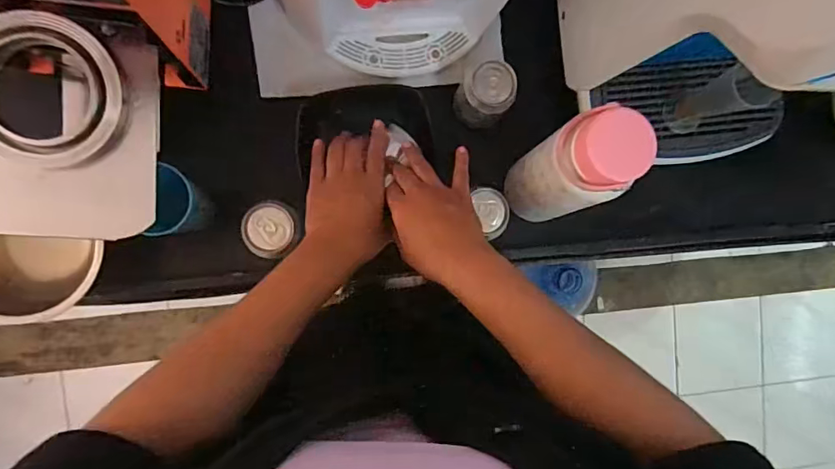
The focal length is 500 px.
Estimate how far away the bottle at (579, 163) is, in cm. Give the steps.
Edges: (517, 217), (646, 118)
Physical size ≈ 18.0 cm
Size in the image = sqrt((646 - 517)^2 + (217 - 118)^2) = 163 px
Distance = focal length * physical size / size in the image = 500 * 18.0 / 163 = 55.2 cm
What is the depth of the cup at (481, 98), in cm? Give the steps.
Edges: (486, 61), (486, 127)
Physical size ≈ 8.2 cm
Size in the image = 127 - 61 = 66 px
Distance = focal length * physical size / size in the image = 500 * 8.2 / 66 = 62.1 cm
